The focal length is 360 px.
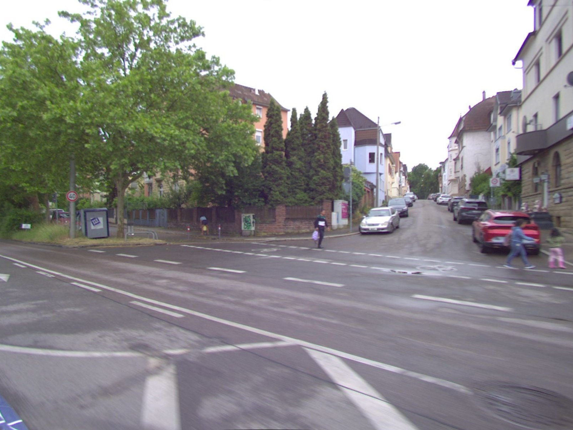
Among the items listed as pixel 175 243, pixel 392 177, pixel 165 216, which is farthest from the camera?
pixel 392 177

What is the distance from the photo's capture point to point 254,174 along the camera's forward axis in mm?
22518

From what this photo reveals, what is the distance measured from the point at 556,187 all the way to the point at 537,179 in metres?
1.98

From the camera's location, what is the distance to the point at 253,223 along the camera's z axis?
71.7ft

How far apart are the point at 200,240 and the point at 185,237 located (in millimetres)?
3376

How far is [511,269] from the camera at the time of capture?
1064 centimetres

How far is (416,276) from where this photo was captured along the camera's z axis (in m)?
8.77

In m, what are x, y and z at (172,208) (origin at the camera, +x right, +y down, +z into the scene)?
(-10.46, -0.58, 32.23)

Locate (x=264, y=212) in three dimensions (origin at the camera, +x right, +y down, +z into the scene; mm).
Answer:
(-1369, -174, 22090)

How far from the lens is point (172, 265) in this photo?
11020mm

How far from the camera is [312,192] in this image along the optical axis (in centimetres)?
2266

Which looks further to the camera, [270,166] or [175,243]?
[270,166]

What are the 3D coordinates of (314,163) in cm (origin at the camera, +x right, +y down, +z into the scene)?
(172, -312, 2259)

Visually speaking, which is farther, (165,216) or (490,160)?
(490,160)

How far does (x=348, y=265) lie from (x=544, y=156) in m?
17.7

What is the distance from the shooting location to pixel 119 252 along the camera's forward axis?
48.9 ft

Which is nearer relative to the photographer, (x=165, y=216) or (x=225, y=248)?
(x=225, y=248)

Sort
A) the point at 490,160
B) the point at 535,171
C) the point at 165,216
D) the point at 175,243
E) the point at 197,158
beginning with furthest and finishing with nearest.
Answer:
the point at 490,160 → the point at 165,216 → the point at 535,171 → the point at 197,158 → the point at 175,243

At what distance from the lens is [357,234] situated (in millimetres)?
20966

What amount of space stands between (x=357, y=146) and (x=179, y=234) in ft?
103

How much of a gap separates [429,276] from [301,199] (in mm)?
14024

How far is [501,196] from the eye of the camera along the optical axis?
33.6 m

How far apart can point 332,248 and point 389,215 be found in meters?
6.91
